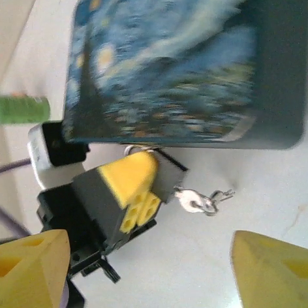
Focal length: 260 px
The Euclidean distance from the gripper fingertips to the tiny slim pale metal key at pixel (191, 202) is 8.9 centimeters.
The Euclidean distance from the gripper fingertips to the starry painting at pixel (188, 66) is 8.7 centimeters.
